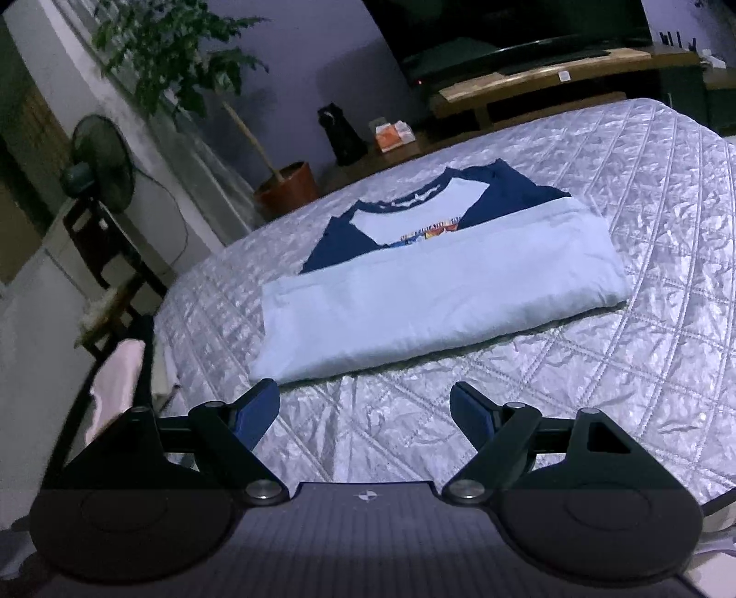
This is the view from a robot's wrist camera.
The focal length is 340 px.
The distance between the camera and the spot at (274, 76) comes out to 108.7 centimetres.
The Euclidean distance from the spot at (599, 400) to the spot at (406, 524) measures 20.4 centimetres.
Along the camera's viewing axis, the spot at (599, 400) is 18.2 centimetres out.
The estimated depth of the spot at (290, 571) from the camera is 3.5 centimetres.
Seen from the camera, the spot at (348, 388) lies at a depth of 29.6 centimetres.
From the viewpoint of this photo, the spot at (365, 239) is 45.2 centimetres away.
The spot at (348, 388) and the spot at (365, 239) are 22.7 centimetres apart.
